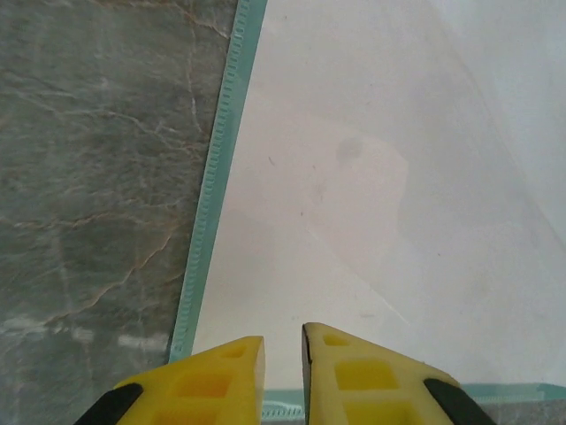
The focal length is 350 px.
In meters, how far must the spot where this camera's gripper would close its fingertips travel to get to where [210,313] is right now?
0.029

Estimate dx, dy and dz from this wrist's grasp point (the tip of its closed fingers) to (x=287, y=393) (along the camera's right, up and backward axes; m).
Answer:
(0.002, -0.032, -0.035)

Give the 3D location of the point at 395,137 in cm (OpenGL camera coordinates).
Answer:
(4.0, 2.6, -11.9)

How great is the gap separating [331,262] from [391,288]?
30 mm

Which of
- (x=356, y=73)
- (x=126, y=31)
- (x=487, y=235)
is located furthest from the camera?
(x=487, y=235)

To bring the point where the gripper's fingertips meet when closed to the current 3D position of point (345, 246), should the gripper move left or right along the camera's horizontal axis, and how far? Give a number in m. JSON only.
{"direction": "right", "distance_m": 0.022}

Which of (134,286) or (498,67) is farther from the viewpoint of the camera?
(498,67)

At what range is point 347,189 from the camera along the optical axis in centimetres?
11.7

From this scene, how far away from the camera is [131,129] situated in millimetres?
93

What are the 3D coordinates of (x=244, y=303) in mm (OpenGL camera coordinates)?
(-11, -30, -114)

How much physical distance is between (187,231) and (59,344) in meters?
0.049

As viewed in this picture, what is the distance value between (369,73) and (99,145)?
0.083 m

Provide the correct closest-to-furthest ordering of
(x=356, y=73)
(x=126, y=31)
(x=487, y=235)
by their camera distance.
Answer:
(x=126, y=31), (x=356, y=73), (x=487, y=235)

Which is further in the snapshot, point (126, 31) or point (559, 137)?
point (559, 137)

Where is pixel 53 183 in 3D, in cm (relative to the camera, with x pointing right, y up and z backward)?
(-5.9, 0.8, -9.0)

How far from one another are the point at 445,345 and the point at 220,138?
129mm

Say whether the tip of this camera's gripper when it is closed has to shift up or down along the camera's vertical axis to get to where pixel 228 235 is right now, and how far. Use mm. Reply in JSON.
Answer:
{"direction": "up", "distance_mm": 28}

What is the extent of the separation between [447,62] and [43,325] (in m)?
0.152

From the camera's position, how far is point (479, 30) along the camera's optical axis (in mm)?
121

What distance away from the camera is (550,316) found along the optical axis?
17.0 cm

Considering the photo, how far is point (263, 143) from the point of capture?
10.5 centimetres

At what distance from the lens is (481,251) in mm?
145

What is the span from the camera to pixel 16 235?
0.296 ft

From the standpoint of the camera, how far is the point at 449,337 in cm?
15.0

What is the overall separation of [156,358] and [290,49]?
104 millimetres

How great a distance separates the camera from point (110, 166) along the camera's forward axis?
9.4cm
